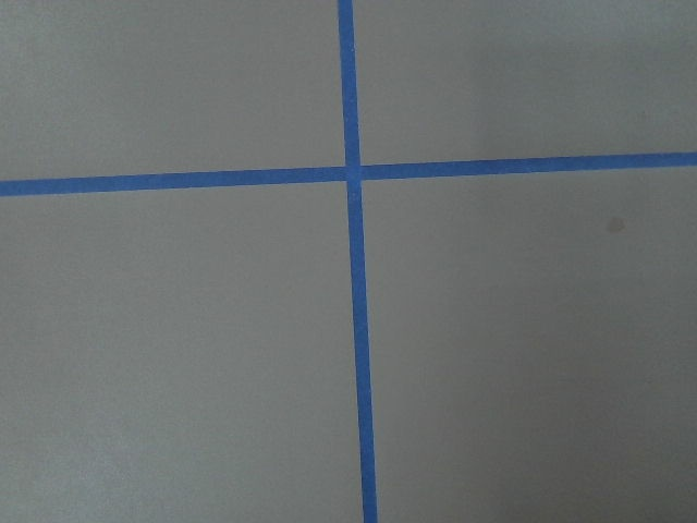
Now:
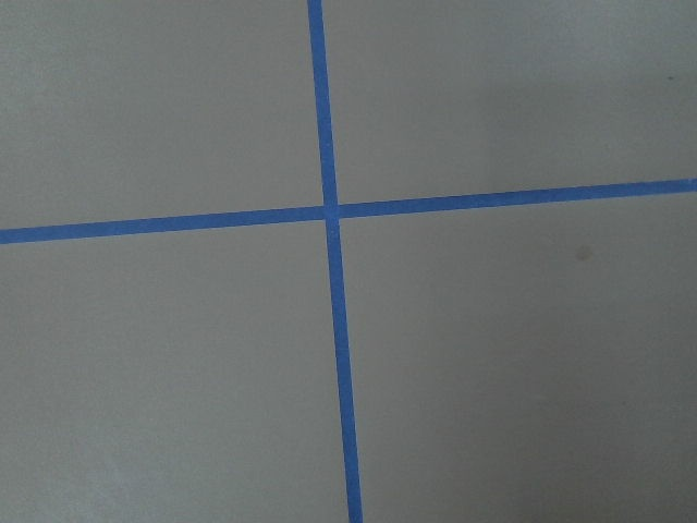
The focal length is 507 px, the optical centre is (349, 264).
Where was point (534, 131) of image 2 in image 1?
[568, 94]
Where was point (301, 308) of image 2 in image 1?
[318, 274]
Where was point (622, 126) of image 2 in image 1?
[660, 93]
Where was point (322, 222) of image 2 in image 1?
[343, 184]
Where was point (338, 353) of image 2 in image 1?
[355, 322]
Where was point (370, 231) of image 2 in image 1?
[394, 195]
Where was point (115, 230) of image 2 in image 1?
[124, 185]
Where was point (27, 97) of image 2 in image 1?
[31, 39]
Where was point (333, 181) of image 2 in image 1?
[356, 140]
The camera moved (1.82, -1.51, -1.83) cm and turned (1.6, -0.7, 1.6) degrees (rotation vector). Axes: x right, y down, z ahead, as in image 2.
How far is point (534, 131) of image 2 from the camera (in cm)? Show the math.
Match in image 1: (568, 94)
Lens distortion: small
Corrected for the turn = (568, 94) rotated by (-1.6, 0.7, -1.6) degrees = (569, 103)
Disparity in x = 569 - 534 = 35 px
Pixels from centre = 569 - 349 = 220 px
Depth = (focal length * move right - pixels from centre * move ahead) / disparity = (507 * 1.82 - 220 * (-1.83)) / 35 = (922.74 - (-402.6)) / 35 = 1325.34 / 35 = 37.9 cm
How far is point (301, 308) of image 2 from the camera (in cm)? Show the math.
Match in image 1: (318, 274)
Lens distortion: small
Corrected for the turn = (318, 274) rotated by (-1.6, 0.7, -1.6) degrees = (325, 289)
Disparity in x = 325 - 301 = 24 px
Pixels from centre = 325 - 349 = -24 px
Depth = (focal length * move right - pixels from centre * move ahead) / disparity = (507 * 1.82 - (-24) * (-1.83)) / 24 = (922.74 - 43.92) / 24 = 878.82 / 24 = 36.6 cm
